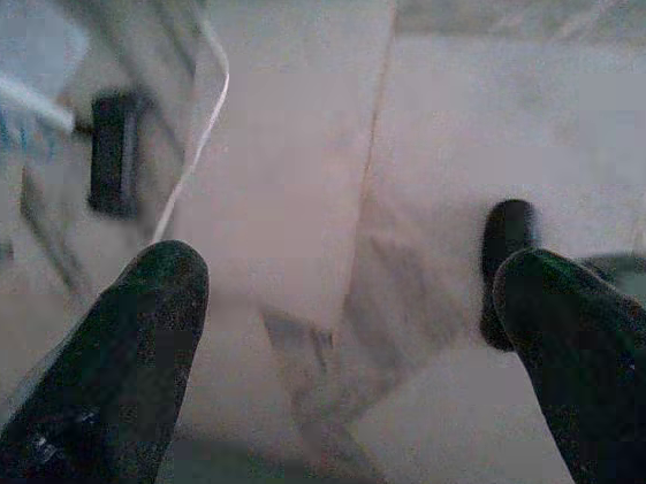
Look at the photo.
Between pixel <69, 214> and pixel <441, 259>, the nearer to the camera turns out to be pixel <441, 259>.
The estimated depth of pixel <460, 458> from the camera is 67.0 cm.
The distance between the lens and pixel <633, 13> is 55.6 cm.
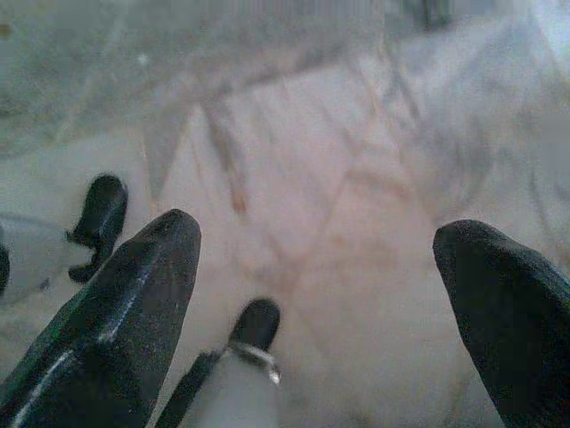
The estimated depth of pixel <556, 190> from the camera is 65.9 cm.
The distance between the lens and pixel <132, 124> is 64.6 cm.
